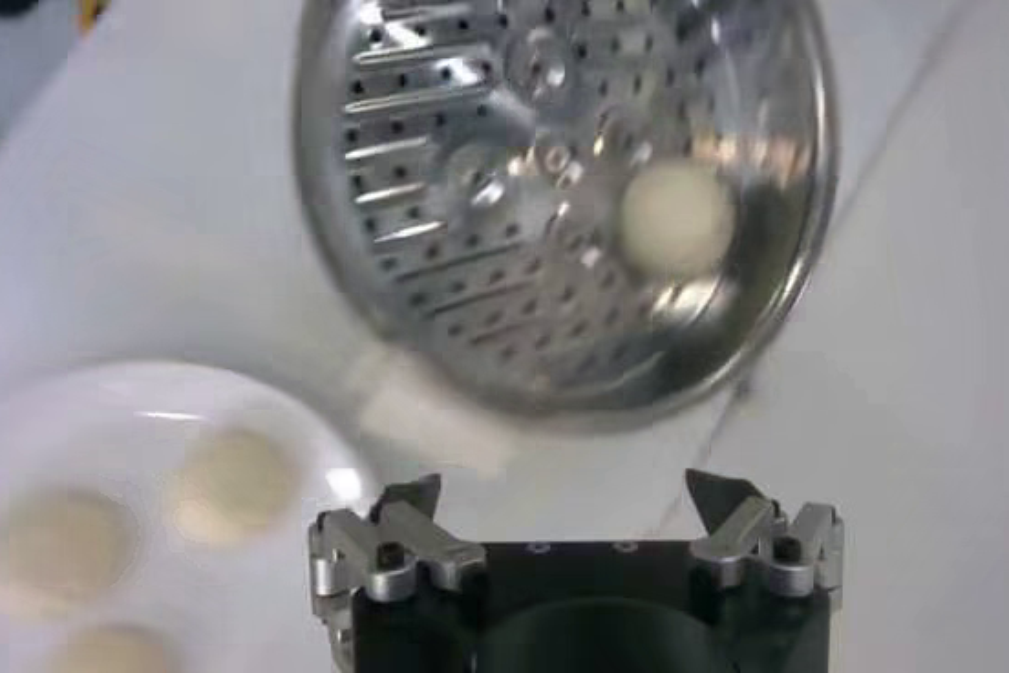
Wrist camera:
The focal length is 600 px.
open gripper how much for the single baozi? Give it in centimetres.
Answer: 6.7
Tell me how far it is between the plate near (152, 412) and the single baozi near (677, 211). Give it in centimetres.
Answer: 37.5
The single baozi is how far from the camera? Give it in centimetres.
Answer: 35.7
